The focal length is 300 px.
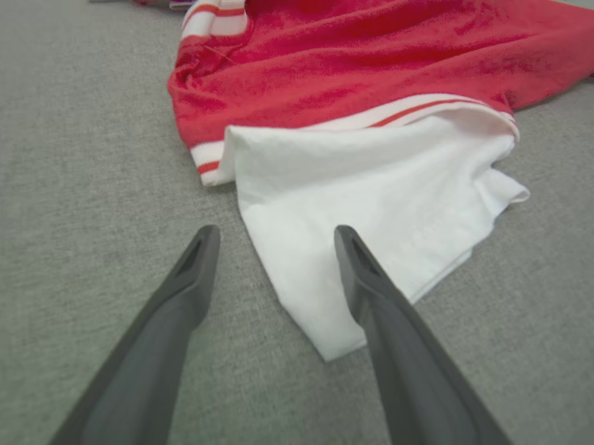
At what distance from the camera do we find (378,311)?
74mm

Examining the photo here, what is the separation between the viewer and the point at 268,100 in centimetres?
14.6

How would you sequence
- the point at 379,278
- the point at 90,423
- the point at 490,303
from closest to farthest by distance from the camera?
the point at 90,423 < the point at 379,278 < the point at 490,303

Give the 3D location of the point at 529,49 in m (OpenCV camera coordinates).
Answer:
(0.144, -0.107, 0.181)

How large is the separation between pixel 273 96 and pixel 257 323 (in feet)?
0.353

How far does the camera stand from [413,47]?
0.570 ft

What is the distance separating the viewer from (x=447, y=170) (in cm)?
14.6

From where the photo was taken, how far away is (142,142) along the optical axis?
14.4cm

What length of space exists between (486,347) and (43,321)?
15.5 cm

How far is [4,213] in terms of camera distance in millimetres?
115

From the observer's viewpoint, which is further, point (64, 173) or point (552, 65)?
point (552, 65)

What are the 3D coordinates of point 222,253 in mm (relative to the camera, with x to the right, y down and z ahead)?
(-29, 12, 118)

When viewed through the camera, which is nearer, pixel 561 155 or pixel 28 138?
pixel 28 138

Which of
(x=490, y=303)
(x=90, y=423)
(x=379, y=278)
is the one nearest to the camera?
(x=90, y=423)

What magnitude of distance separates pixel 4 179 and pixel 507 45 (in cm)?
27.7

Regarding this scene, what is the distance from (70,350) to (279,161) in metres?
0.096

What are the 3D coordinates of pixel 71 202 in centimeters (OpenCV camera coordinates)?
(-9.4, -0.8, 12.2)

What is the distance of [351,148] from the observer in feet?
0.424

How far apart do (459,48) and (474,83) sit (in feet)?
0.083

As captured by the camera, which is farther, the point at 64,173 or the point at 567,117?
the point at 567,117

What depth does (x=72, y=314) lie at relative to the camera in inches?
3.89

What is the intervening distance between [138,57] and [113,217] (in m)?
0.131

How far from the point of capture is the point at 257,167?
118 millimetres
